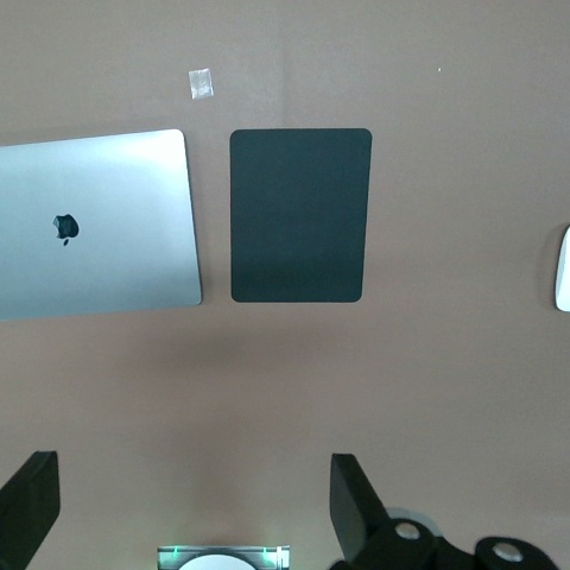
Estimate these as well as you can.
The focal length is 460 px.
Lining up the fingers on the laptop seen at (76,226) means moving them 7 in left and 4 in up.
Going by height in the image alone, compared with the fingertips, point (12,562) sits lower.
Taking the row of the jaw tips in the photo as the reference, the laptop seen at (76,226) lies above it.
